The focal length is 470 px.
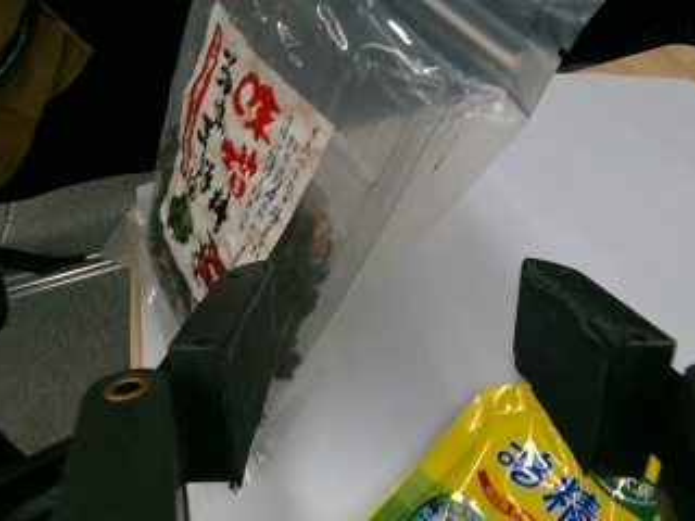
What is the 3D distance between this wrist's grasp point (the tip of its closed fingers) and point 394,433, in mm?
165

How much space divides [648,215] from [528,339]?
295 mm

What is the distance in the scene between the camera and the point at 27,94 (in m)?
0.29

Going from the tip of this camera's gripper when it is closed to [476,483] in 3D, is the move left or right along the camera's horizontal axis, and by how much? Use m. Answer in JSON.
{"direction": "right", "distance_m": 0.050}

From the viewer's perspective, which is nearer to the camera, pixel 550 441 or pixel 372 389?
pixel 550 441

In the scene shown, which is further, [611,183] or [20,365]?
[20,365]

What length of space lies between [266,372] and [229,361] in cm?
2.2

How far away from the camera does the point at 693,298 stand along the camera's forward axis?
0.922 feet

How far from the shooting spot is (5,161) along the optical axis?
0.31m

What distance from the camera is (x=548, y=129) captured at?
398 millimetres

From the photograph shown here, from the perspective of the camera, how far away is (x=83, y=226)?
4.638 feet

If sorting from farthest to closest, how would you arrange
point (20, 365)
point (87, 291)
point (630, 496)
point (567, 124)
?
point (87, 291), point (20, 365), point (567, 124), point (630, 496)

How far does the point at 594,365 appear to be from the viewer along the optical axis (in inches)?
2.87

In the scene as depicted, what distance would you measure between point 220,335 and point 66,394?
3.939ft

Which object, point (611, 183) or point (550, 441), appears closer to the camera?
point (550, 441)

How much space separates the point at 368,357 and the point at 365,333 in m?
0.02

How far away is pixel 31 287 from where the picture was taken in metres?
1.28

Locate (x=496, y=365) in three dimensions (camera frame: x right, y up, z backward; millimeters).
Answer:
(86, -61, -270)

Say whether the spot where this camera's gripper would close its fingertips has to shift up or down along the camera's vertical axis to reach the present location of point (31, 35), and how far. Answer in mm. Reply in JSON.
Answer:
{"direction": "up", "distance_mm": 139}

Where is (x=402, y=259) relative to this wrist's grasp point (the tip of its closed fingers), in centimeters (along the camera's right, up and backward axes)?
(2.8, 0.7, -21.4)

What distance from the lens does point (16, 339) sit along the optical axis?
1.17m

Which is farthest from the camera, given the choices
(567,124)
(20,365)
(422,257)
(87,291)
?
(87,291)

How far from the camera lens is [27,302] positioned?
124.6 centimetres

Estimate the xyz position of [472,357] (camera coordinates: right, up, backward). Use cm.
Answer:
(7.3, -5.6, -27.5)

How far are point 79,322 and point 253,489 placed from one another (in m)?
1.13

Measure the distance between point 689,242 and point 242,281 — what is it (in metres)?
0.33

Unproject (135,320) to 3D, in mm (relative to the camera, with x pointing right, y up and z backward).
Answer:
(-150, -42, -335)
